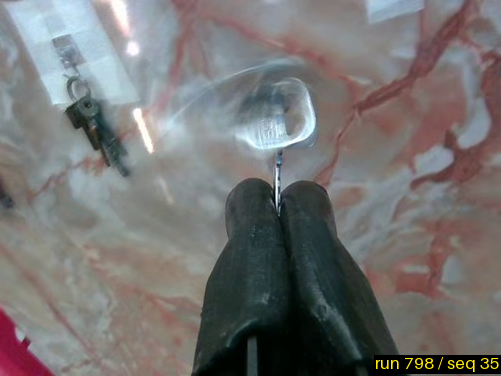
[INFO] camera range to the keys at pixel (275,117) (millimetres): 269
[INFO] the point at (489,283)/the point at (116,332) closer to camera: point at (489,283)
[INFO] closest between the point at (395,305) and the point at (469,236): point at (469,236)
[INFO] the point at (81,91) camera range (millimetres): 300
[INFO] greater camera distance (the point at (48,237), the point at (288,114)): point at (48,237)
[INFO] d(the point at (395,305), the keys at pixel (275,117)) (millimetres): 239
